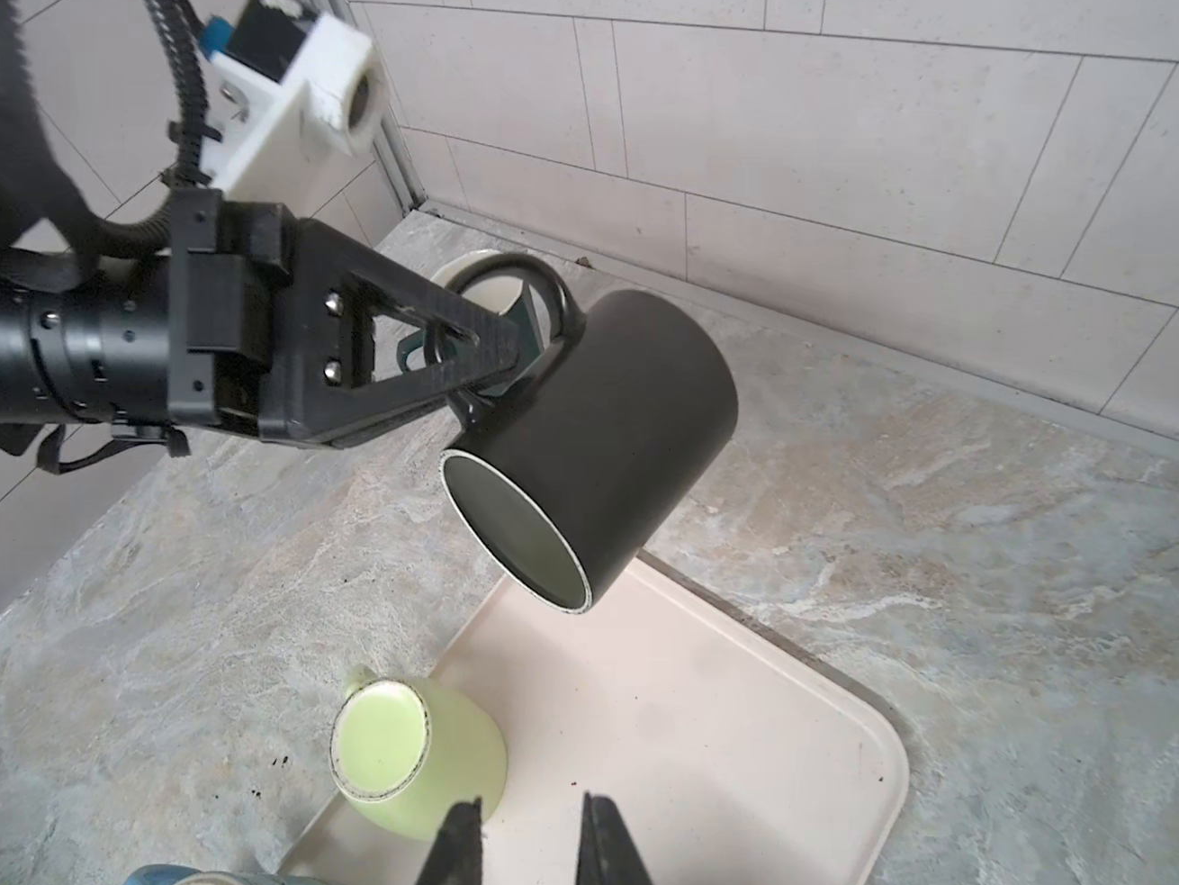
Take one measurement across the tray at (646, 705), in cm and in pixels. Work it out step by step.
Real span ≈ 22.9 cm
Edges: (508, 775), (907, 772)
Span in pixels = √((907 − 508)² + (775 − 772)²) = 399 px
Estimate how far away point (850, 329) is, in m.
0.518
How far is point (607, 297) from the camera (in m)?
0.247
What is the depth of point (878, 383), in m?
0.466
